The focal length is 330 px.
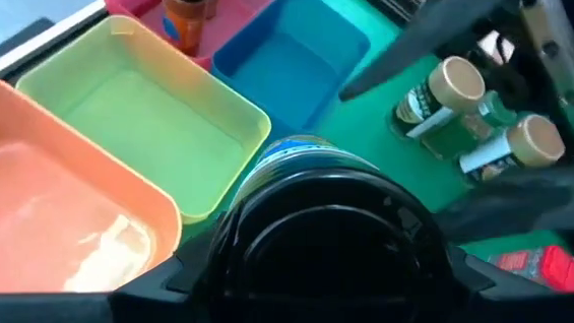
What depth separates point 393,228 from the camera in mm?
67

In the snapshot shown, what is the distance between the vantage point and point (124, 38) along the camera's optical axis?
0.324 metres

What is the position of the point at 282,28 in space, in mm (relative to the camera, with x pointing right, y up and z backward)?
(-6, 181, -454)

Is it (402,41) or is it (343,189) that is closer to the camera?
(343,189)

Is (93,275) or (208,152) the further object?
(208,152)

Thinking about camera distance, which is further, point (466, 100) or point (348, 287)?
point (466, 100)

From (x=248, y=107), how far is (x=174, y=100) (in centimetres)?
9.7

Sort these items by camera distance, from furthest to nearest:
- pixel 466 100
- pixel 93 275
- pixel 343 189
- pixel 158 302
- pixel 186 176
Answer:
pixel 466 100 > pixel 186 176 > pixel 93 275 > pixel 343 189 > pixel 158 302

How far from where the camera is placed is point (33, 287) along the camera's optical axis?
25.3cm

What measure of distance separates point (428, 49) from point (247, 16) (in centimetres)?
39.0

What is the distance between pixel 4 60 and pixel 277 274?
14.97 inches

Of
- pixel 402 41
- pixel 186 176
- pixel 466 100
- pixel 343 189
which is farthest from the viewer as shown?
pixel 466 100

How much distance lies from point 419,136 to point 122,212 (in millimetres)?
372

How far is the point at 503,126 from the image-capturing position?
0.415m

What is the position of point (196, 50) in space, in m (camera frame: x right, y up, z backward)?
(-0.107, 0.131, -0.388)

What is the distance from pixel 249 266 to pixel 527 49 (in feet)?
0.487

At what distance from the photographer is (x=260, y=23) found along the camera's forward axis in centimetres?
39.3

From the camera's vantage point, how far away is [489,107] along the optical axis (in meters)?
0.385

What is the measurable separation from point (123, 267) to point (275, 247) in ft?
0.884

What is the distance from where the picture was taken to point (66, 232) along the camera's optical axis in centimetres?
27.7

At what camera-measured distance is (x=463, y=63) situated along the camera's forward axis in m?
0.390

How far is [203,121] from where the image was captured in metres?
0.364

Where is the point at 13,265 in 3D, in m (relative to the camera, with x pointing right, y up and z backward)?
(-0.222, -0.085, -0.254)
